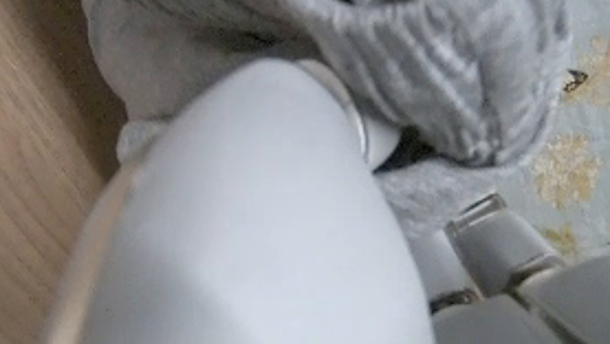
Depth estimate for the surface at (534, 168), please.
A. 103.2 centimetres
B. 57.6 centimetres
B. 57.6 centimetres
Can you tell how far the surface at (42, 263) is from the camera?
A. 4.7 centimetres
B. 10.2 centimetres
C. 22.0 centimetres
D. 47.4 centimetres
C. 22.0 centimetres
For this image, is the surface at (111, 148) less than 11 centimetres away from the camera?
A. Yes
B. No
B. No
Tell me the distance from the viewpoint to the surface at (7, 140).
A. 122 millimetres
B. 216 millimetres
B. 216 millimetres
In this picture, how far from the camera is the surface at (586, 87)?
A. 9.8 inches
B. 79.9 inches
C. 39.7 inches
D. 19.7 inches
D. 19.7 inches
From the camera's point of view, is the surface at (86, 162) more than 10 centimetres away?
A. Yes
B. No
A. Yes
